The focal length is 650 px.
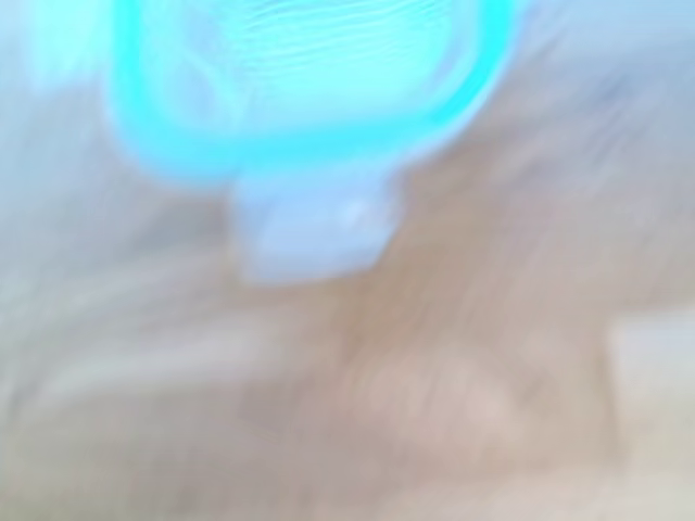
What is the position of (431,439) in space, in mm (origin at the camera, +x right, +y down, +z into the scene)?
(28, 66, 248)

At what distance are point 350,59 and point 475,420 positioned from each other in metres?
0.154

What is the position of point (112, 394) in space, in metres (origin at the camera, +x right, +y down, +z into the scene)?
(-0.097, 0.052, 0.262)

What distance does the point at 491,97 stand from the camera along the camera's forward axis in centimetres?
26.3

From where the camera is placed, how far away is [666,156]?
0.834 ft

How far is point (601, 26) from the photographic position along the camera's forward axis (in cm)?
26.3

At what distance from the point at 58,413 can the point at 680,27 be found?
292 mm

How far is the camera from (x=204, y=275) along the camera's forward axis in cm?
26.5

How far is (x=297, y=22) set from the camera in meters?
0.275

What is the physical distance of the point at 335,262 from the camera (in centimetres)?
26.0

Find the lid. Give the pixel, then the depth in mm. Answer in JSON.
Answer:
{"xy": [304, 104], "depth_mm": 270}

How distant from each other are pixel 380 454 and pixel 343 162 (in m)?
0.116

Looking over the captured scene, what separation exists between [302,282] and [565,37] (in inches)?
5.70

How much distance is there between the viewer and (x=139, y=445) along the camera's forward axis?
25.8cm

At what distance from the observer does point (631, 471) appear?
0.240 metres
